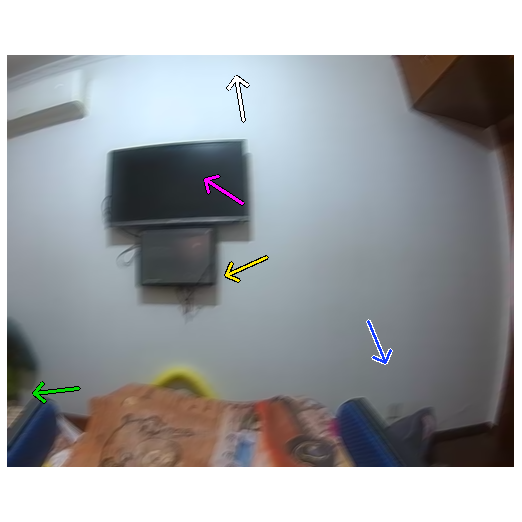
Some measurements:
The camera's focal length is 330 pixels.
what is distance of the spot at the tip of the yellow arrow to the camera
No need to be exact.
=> 169 centimetres from the camera.
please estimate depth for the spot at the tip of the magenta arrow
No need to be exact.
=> Its depth is about 165 centimetres.
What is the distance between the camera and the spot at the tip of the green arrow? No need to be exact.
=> Somewhere near 157 centimetres.
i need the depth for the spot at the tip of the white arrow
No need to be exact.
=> I'd say 179 centimetres.
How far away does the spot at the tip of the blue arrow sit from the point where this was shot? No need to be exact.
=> Depth: 170 centimetres.
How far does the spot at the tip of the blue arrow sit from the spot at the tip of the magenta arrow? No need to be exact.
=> Roughly 136 centimetres.
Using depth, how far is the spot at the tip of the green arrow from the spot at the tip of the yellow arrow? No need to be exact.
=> It's about 138 centimetres.
